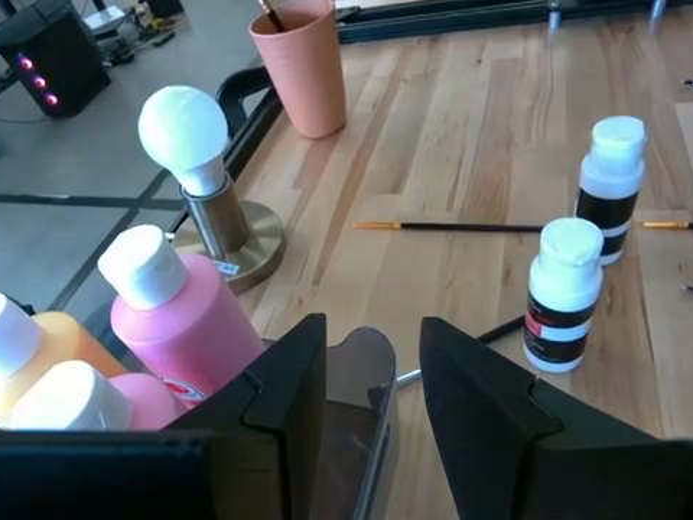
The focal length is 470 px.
Please verify whether the lens is less than 20 cm from point <472, 139>. Answer yes or no. Answer: No.
Find the depth of point <594, 72>. Tell me briefly. Answer: About 48.5 cm.
Measured from the camera, is point <324, 240> farther than point <221, 191>? Answer yes or no. Answer: Yes.
Point <123, 26> vs point <322, 38>: is the first one nearer the camera? Answer yes or no. Answer: No.
Estimate the distance between the camera and point <22, 198>. Tell me briefly. Answer: About 240.6 cm.
From point <324, 240>, how far is point <221, 191>? Tell me briefly. Answer: Approximately 10.0 cm.
